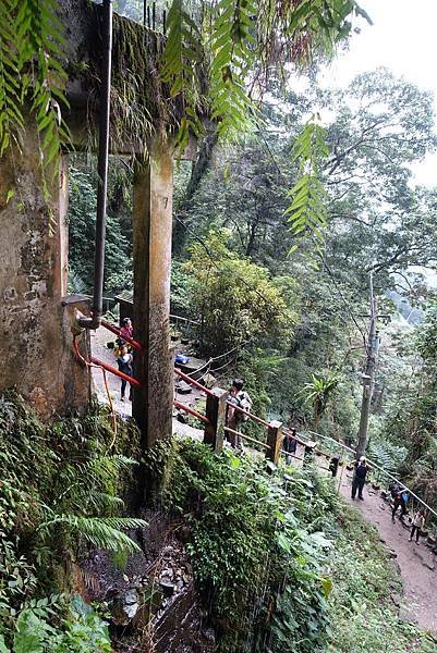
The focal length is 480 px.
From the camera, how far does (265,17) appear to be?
2.00m

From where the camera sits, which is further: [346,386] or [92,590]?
[346,386]

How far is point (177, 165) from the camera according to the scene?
4.97m

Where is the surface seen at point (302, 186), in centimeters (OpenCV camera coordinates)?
(22, -37, 127)

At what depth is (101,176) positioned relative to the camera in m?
2.71

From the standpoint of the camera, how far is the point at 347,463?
41.9 ft

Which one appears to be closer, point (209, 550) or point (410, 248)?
point (209, 550)

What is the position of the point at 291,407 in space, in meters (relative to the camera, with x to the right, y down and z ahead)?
(2.12, 2.36, 13.95)

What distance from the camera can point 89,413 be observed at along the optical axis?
4.03m

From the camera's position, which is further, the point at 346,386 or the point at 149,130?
the point at 346,386

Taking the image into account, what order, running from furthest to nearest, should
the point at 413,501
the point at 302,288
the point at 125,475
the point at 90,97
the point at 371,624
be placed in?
the point at 302,288 → the point at 413,501 → the point at 371,624 → the point at 125,475 → the point at 90,97

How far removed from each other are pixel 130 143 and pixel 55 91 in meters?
2.66

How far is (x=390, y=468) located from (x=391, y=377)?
570 cm

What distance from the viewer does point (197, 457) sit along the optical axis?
504 cm

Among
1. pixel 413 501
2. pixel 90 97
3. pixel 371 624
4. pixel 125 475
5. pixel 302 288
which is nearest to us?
pixel 90 97

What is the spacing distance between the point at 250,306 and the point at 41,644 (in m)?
8.99

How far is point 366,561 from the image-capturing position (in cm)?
808

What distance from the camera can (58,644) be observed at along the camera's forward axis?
237 cm

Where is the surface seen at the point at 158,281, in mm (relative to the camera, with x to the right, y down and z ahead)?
(-532, -402, 4258)

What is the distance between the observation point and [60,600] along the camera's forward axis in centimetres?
274

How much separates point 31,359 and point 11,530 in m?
1.16

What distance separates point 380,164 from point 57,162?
1417 cm

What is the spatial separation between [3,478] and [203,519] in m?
2.17
